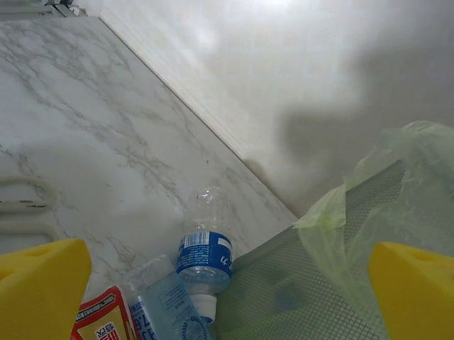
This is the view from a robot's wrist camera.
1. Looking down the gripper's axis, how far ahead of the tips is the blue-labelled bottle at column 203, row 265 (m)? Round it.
Approximately 0.14 meters.
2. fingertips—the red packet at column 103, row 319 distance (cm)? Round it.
Approximately 16 centimeters.
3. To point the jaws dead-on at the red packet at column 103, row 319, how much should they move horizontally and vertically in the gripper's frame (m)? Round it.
Left by 0.09 meters, down by 0.12 meters.
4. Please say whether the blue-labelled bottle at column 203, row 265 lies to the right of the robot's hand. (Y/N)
N.
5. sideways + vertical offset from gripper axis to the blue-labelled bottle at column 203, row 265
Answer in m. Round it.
Left by 0.03 meters, down by 0.16 meters.
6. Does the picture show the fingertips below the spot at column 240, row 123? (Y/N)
Y.
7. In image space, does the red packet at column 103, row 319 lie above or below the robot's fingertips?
Below.
